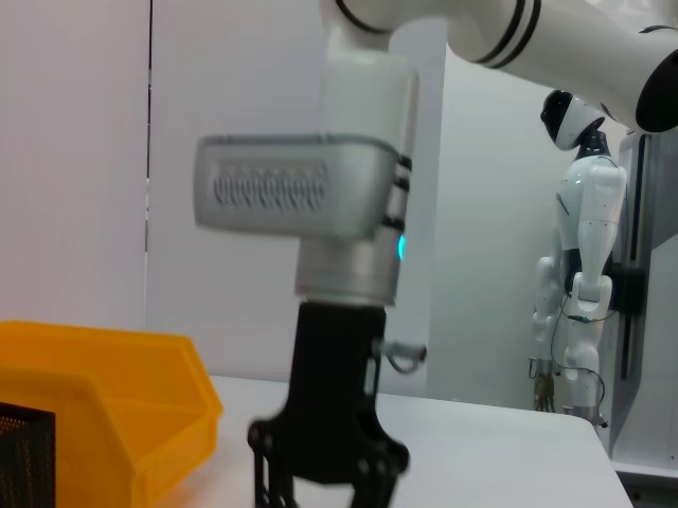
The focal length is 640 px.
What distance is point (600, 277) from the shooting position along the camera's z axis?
1.81 metres

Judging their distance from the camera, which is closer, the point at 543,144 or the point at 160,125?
the point at 160,125

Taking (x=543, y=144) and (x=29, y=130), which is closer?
(x=29, y=130)

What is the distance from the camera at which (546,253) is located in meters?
2.48

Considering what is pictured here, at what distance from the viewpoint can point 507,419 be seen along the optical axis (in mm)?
747

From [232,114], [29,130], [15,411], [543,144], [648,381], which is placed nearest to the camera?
[15,411]

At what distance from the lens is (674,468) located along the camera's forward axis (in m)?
1.92

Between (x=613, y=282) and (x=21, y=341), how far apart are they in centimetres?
175.5

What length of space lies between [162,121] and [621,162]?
1.66 meters

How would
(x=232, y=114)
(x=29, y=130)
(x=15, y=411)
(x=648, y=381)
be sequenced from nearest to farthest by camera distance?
(x=15, y=411) < (x=29, y=130) < (x=232, y=114) < (x=648, y=381)

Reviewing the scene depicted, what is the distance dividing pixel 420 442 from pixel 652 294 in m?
1.50

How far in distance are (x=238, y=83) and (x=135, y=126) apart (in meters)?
0.15

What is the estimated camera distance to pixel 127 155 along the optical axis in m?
0.85

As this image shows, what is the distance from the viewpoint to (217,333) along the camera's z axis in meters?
0.90

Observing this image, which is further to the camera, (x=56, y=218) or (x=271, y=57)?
(x=271, y=57)

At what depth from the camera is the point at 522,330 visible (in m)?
2.51

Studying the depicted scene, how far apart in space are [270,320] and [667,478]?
157.4 cm

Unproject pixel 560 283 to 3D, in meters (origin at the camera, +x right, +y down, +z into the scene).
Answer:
(0.799, 0.093, 2.264)

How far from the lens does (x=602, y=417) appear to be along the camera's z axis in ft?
6.06

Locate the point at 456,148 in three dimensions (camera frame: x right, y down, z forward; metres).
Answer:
(0.486, -0.423, 2.533)

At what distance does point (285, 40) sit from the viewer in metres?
0.85

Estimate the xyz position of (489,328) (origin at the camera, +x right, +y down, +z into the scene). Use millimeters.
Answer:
(620, 284, 2540)

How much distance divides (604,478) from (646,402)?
151.0 cm
